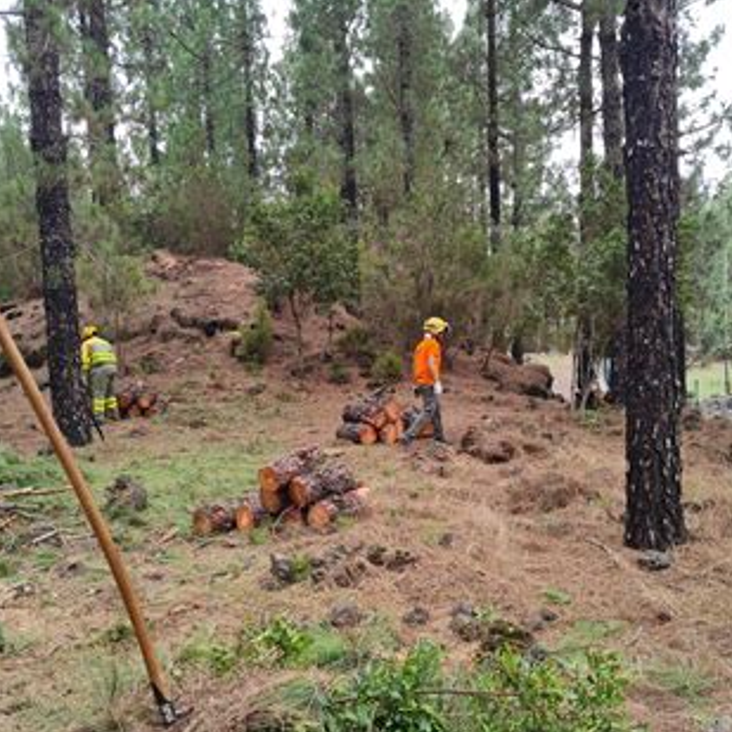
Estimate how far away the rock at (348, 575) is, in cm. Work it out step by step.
Opposite edges: (334, 573), (368, 573)
Physical span: about 23.0 cm
Span in the image = 368 - 334 = 34 px
Focal length: about 750 px
Distance = focal length * physical span / span in the image = 750 * 23.0 / 34 = 507.4 cm
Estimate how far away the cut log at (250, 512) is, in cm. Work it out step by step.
Opposite edges: (233, 514), (267, 514)
Physical span: about 29.9 cm
Span in the image = 267 - 233 = 34 px
Distance = focal length * physical span / span in the image = 750 * 29.9 / 34 = 659.6 cm
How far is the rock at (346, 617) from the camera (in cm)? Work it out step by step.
Opposite edges: (327, 620), (363, 611)
Physical span: about 21.7 cm
Span in the image = sqrt((363 - 327)^2 + (620 - 611)^2) = 37 px
Distance = focal length * physical span / span in the image = 750 * 21.7 / 37 = 439.9 cm
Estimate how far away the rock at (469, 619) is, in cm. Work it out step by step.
Opposite edges: (467, 603), (467, 642)
Physical span: about 22.1 cm
Span in the image = 642 - 603 = 39 px
Distance = focal length * physical span / span in the image = 750 * 22.1 / 39 = 425.0 cm
